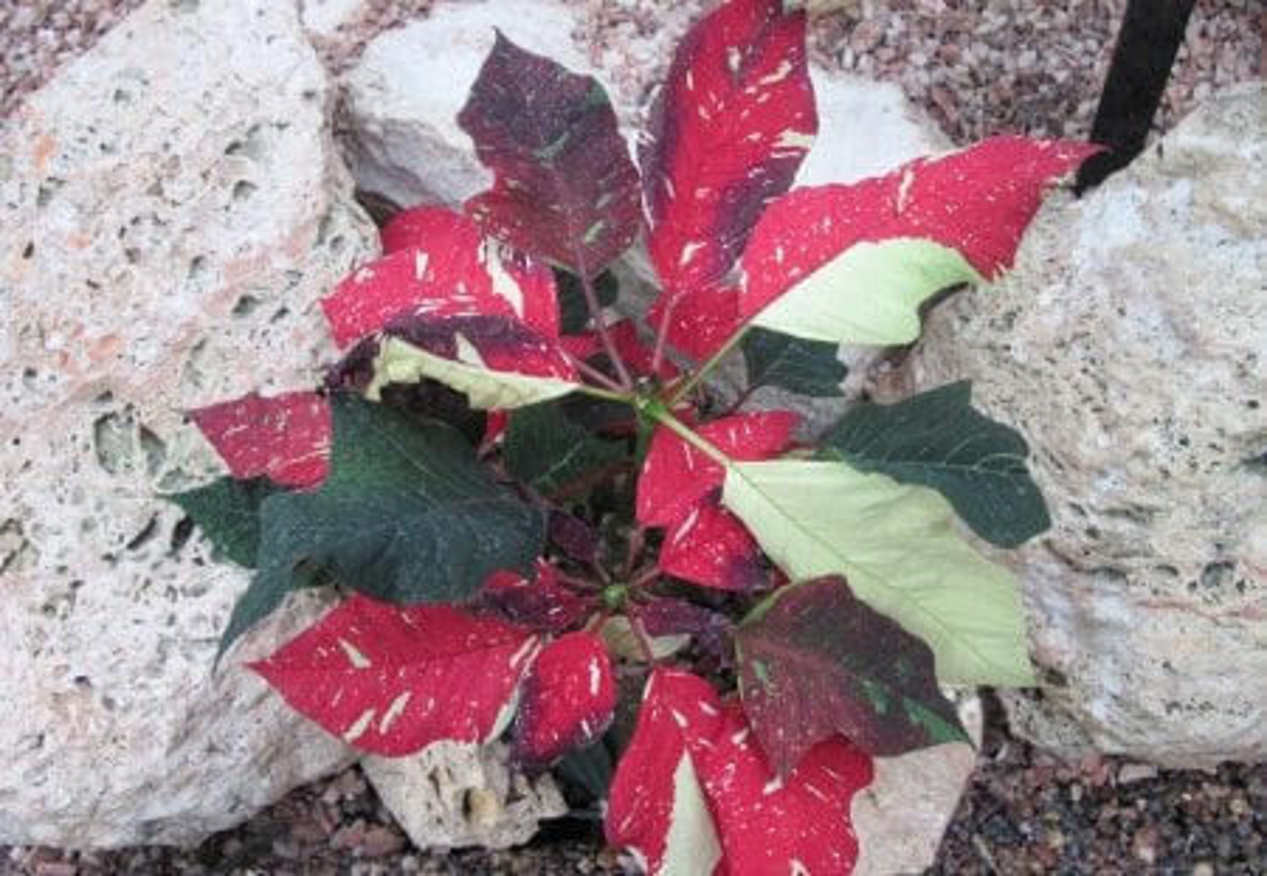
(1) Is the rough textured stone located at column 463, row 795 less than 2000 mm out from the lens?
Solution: yes
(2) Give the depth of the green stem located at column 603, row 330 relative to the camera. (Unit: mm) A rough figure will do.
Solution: 987
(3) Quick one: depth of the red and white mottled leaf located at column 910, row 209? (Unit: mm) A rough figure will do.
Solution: 943
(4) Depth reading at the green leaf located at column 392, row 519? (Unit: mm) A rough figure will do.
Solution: 874
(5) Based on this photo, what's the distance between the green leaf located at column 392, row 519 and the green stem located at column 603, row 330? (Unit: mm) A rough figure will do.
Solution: 150
